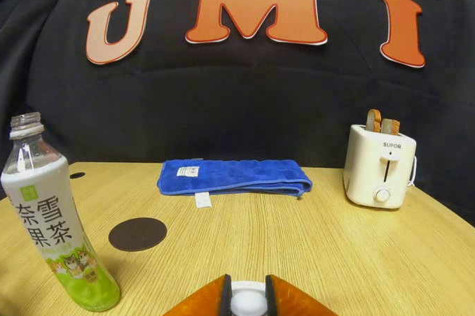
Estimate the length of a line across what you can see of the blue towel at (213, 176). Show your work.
Real size ≈ 36.0 cm
Edges: (160, 176), (307, 178)
Apparent size = √((307 - 160)² + (178 - 176)²) = 147 px
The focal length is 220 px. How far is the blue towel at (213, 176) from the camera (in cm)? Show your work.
Distance = focal length × real size / apparent size = 220 × 36.0 / 147 = 53.9 cm
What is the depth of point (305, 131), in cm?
58.8
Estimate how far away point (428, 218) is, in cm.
34.1
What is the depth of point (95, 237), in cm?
29.0
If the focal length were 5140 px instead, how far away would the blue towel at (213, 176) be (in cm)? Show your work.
Distance = focal length × real size / apparent size = 5140 × 36.0 / 147 = 1258.8 cm
